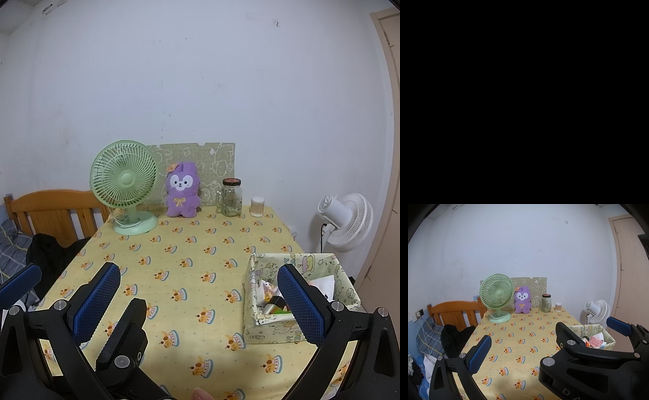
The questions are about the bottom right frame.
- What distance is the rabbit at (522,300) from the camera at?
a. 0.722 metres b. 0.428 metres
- a.
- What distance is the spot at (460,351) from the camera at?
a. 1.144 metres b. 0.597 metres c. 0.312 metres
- b.
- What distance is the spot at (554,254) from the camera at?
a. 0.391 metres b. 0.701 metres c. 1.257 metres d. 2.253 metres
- b.
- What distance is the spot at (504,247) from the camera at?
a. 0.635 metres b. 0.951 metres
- a.
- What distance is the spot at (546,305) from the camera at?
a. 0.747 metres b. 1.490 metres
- a.
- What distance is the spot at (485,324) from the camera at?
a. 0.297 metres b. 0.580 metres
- b.
